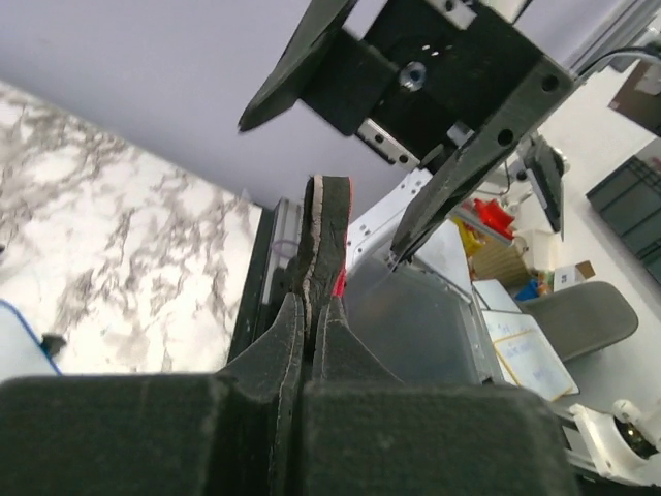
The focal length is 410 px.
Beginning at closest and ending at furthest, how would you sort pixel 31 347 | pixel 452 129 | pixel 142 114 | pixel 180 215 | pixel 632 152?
pixel 452 129 → pixel 31 347 → pixel 180 215 → pixel 142 114 → pixel 632 152

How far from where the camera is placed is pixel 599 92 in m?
2.830

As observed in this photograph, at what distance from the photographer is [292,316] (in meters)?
0.119

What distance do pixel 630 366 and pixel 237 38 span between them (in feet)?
7.691

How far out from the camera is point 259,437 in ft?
0.169

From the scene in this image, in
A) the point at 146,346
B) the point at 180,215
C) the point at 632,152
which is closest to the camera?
the point at 146,346

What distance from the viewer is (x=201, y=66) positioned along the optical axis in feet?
2.277

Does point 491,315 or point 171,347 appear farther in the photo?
point 491,315

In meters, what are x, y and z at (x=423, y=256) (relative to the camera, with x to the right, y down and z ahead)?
(0.229, 0.009, 1.021)

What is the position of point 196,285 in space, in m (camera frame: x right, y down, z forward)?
(-0.208, 0.050, 0.614)

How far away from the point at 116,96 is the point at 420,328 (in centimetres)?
74.2

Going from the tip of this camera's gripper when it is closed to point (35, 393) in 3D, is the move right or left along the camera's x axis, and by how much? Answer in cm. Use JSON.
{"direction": "left", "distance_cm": 1.9}

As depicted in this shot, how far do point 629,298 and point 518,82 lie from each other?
2.475m

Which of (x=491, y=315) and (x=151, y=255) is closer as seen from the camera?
(x=151, y=255)

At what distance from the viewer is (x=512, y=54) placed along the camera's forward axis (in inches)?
8.17

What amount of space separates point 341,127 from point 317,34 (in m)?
0.064

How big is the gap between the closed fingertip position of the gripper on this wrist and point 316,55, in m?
0.130

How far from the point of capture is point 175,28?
655 millimetres

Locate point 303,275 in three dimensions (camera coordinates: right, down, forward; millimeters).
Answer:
(-11, 8, 148)

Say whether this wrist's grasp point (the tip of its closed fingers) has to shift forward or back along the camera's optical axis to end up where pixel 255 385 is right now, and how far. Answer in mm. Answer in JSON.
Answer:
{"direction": "back", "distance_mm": 78}

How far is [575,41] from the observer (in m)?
0.663

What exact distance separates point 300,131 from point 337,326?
0.715 meters

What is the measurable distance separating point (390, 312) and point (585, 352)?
156.3 cm

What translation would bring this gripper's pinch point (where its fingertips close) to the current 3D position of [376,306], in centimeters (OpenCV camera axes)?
(9.4, 9.0, 67.4)

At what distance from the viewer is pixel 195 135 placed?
30.71 inches

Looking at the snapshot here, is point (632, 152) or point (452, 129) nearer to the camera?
point (452, 129)

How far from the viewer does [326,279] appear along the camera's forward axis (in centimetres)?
14.6
